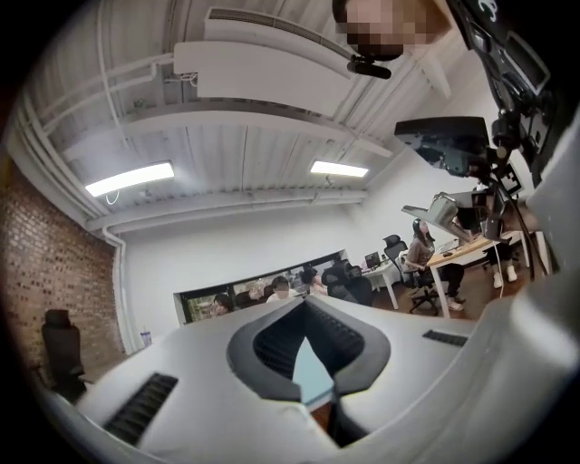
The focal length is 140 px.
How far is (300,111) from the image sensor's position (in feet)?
4.916

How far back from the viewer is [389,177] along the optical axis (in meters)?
2.474

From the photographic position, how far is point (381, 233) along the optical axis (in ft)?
8.988

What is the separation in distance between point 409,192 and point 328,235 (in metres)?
1.824

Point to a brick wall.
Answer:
(41, 264)

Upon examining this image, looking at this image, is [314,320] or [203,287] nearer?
[314,320]

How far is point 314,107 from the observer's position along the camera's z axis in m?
1.468

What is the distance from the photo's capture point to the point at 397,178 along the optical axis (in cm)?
231.5

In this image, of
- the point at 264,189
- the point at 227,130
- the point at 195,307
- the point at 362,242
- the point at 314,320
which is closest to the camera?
the point at 314,320

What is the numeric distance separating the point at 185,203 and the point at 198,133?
3.695 ft

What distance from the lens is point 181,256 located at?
1.739 meters

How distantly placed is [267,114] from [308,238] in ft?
6.658

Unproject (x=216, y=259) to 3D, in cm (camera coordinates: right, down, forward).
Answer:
(-118.8, 45.3, 189.7)

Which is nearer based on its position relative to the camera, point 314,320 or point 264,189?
point 314,320

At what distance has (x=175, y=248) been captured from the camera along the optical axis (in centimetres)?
174.0

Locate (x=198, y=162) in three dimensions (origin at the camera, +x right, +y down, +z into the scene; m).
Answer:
(-1.352, -0.959, 1.600)

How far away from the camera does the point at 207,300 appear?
176.5 cm

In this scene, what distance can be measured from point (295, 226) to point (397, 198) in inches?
85.29
